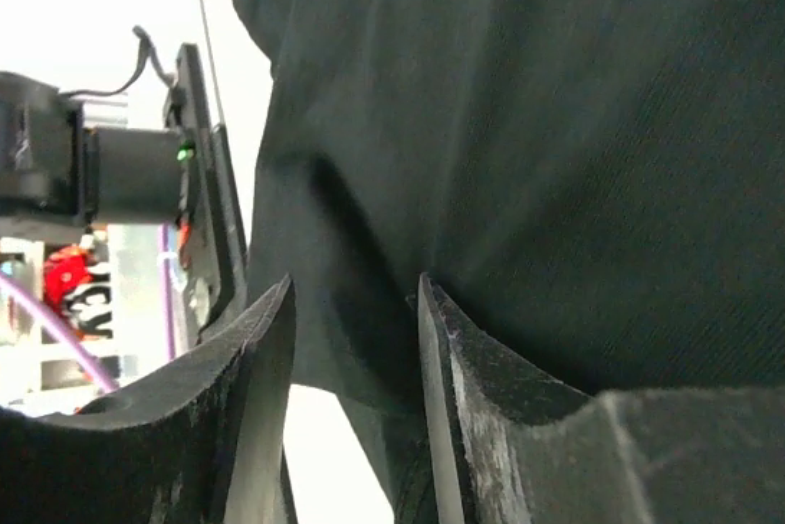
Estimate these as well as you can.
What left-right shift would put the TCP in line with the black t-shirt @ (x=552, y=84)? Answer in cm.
4.0 centimeters to the right.
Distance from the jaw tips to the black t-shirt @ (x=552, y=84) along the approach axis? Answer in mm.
10 millimeters.
